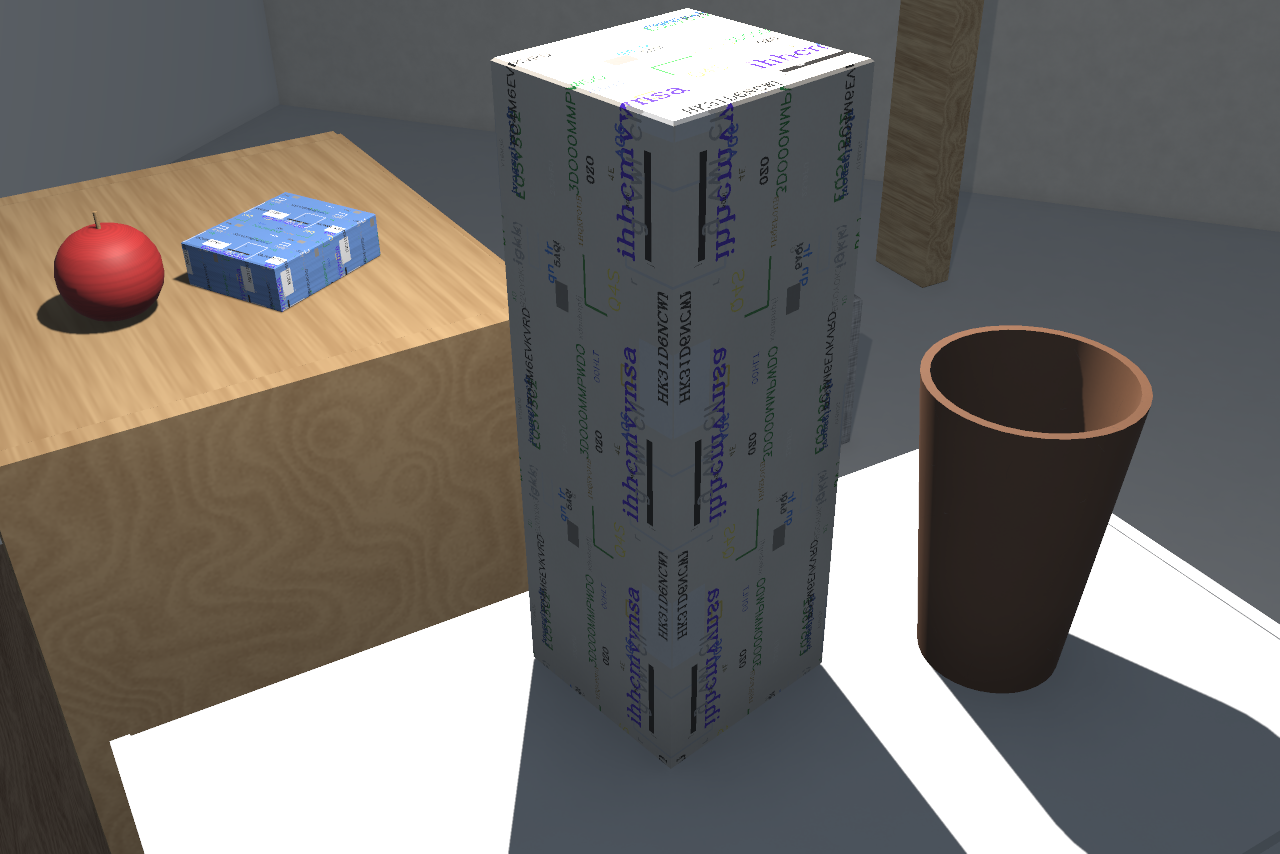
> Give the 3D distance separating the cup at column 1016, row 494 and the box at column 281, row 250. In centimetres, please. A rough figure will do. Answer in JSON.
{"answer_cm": 52}
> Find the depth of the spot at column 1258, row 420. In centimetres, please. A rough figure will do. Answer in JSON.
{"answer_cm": 302}
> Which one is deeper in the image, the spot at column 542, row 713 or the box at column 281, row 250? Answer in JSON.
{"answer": "box at column 281, row 250"}
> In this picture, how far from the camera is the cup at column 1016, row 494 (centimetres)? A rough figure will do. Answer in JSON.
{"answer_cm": 38}
